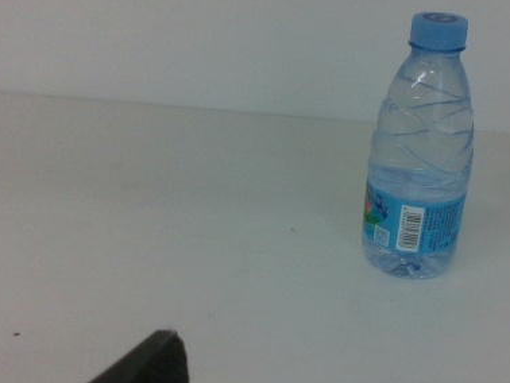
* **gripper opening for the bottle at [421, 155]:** 0.06 m
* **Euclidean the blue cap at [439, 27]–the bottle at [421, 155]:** 0.07 m
